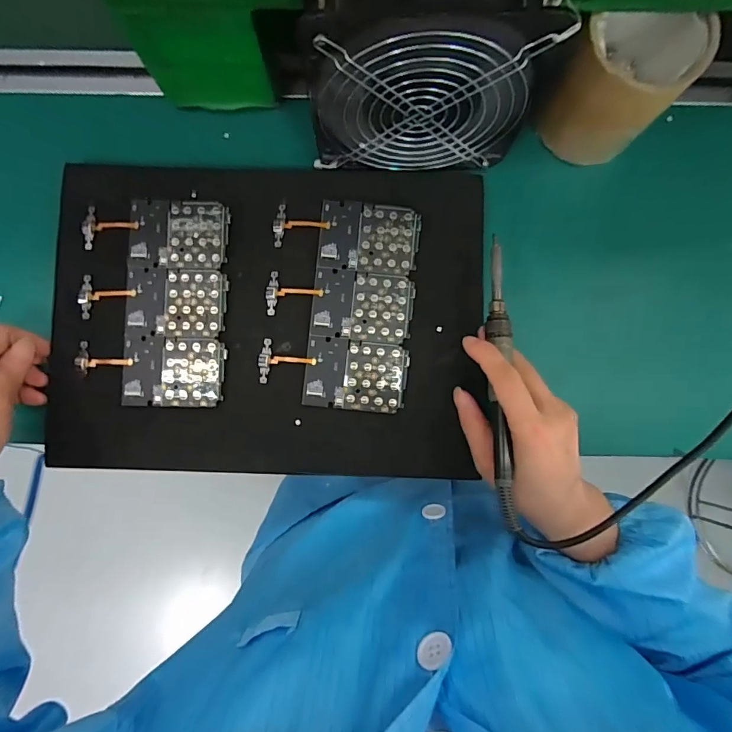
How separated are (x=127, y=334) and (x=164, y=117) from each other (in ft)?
0.605

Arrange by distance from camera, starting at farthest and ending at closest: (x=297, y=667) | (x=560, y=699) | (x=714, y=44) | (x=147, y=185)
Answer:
(x=147, y=185) > (x=714, y=44) > (x=297, y=667) > (x=560, y=699)

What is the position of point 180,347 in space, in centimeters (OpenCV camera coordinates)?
(-14.9, -1.4, 33.9)

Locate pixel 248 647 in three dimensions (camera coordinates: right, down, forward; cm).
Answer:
(-6.9, 16.4, 24.5)

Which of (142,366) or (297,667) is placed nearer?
(297,667)

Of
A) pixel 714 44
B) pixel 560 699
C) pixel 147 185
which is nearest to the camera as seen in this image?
pixel 560 699

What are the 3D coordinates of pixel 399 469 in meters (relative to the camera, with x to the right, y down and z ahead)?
(0.026, 0.083, 0.337)

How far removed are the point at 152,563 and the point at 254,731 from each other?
0.509 meters

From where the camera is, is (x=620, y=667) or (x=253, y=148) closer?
(x=620, y=667)

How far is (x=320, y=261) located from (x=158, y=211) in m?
0.137

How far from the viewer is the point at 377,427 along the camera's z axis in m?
0.338

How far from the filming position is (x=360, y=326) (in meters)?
0.341

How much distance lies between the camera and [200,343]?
0.339 metres

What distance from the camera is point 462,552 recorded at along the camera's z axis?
0.300 m

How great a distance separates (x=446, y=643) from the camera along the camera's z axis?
0.226m

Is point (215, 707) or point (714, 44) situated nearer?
point (215, 707)

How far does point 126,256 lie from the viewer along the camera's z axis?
342mm

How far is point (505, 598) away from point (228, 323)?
0.278m

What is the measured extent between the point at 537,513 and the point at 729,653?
6.13 inches

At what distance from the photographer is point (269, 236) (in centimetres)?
34.7

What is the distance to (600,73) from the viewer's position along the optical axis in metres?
0.283

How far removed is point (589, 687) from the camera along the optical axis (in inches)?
8.37

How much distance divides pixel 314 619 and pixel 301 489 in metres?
0.265
